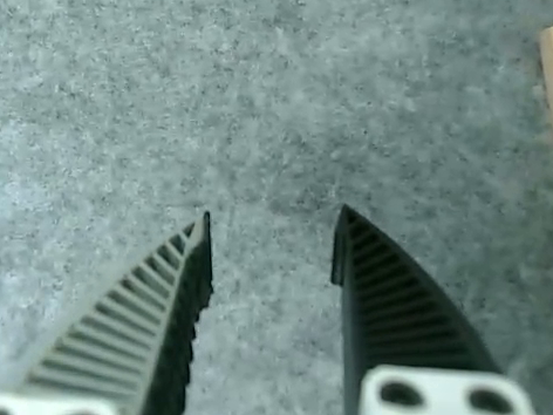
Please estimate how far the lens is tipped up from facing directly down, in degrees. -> approx. 2 deg
